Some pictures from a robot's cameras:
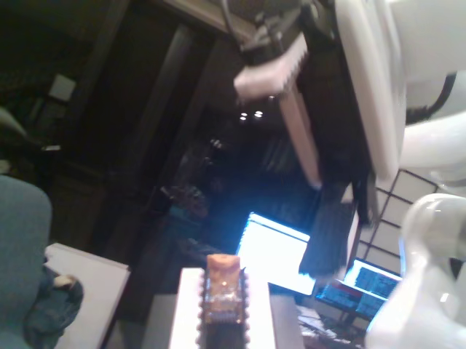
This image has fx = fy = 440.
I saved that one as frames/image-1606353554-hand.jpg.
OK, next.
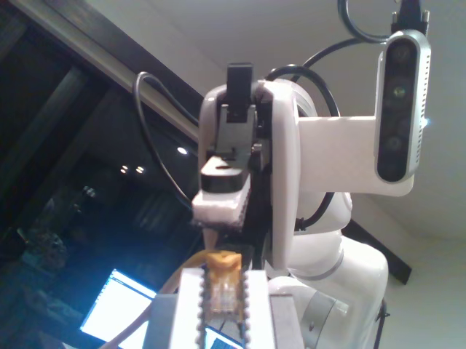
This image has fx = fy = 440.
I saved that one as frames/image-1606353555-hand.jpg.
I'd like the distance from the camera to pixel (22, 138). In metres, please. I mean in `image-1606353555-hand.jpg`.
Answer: That's 2.33 m.
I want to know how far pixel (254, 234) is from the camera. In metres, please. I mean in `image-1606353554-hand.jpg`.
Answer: The camera is 2.06 m from pixel (254, 234).
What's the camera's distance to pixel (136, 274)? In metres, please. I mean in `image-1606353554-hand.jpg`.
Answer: 2.48 m, roughly.
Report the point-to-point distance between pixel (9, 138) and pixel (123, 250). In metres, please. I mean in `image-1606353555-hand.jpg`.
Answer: Best guess: 0.86 m.
